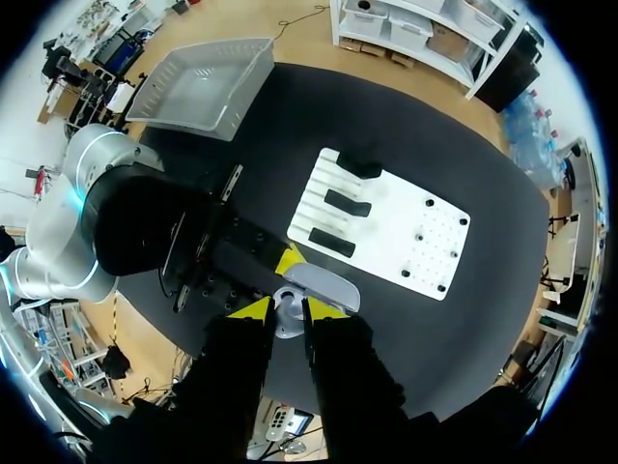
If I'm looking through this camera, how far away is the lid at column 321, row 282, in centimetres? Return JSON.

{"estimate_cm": 11.2}

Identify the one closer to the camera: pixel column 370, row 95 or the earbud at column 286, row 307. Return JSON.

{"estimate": "earbud at column 286, row 307"}

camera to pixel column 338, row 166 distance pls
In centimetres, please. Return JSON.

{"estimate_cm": 30.9}

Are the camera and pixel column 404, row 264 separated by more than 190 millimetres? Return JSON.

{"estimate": true}

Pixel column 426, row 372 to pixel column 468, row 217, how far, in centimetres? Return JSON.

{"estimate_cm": 31.0}

